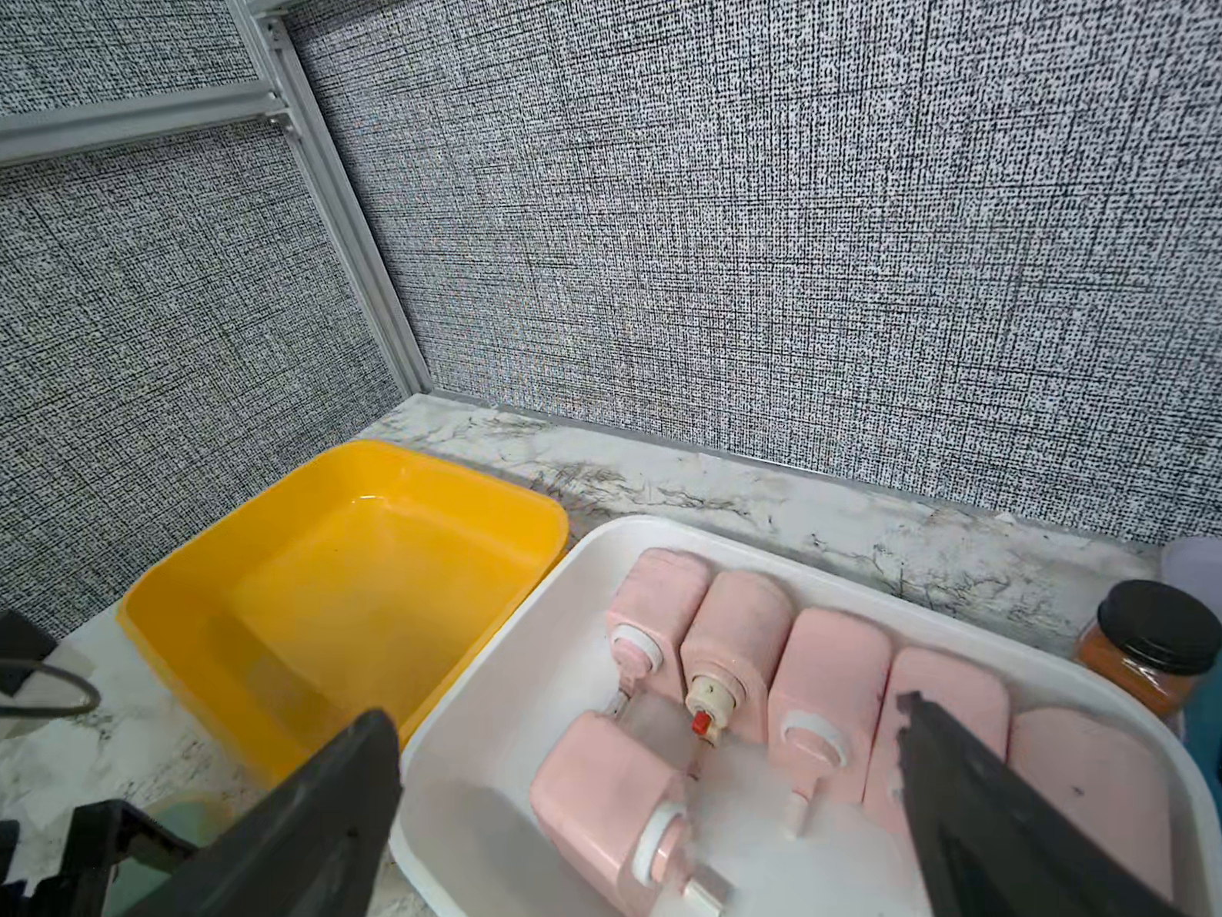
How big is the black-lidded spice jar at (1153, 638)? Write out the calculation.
Real span ≈ 5.4 cm
Edges: (1120, 687), (1184, 593)
Span in the image = √((1184 - 1120)² + (687 - 593)²) = 114 px
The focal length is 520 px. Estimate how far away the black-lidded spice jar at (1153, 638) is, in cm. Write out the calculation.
Depth = focal length · real span / span in the image = 520 · 5.4 / 114 = 24.6 cm
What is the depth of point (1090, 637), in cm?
27.3
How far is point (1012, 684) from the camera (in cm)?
28.0
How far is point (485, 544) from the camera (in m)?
0.528
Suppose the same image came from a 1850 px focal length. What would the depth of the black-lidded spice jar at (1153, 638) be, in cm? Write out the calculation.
Depth = focal length · real span / span in the image = 1850 · 5.4 / 114 = 87.6 cm
